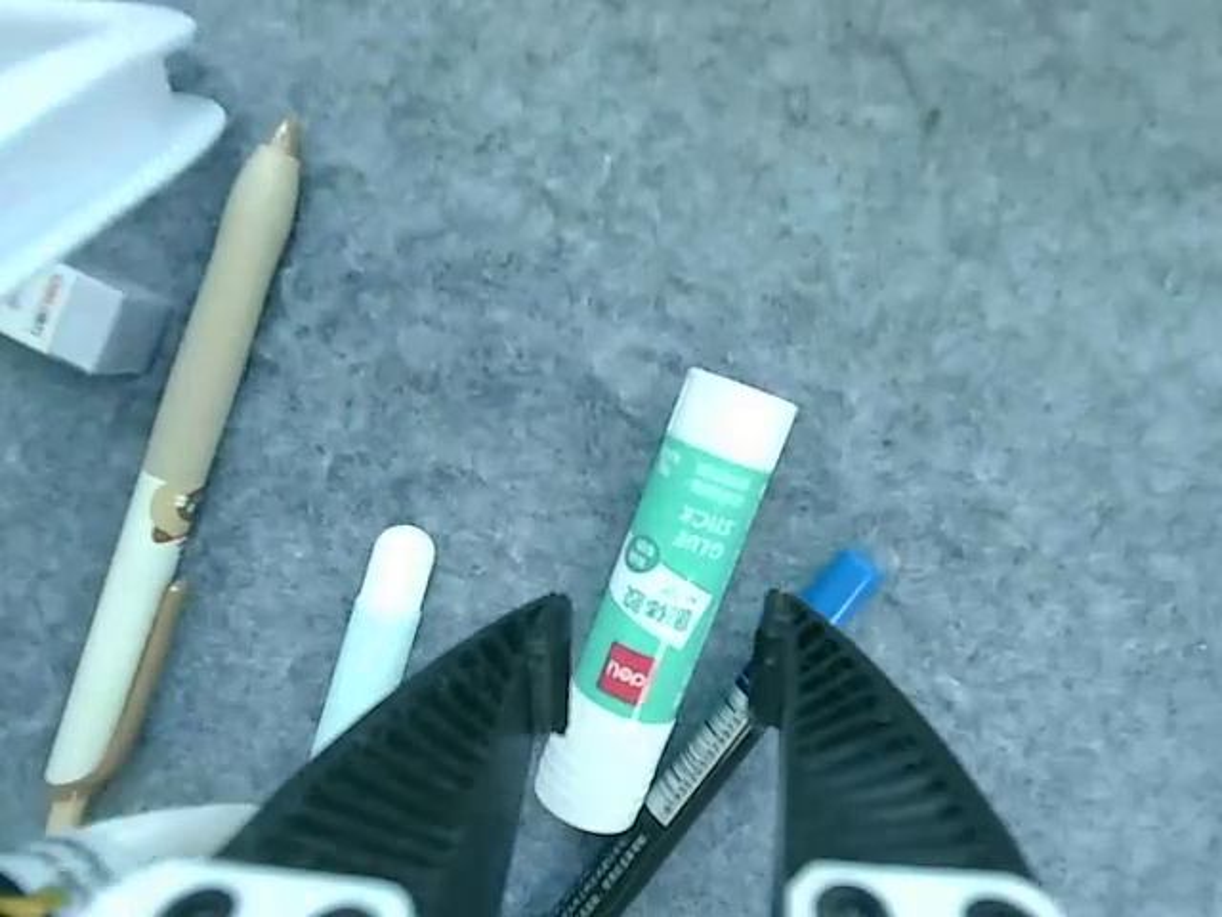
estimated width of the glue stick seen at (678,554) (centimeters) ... 1.9
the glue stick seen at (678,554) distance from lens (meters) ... 0.143
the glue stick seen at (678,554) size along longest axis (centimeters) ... 8.1
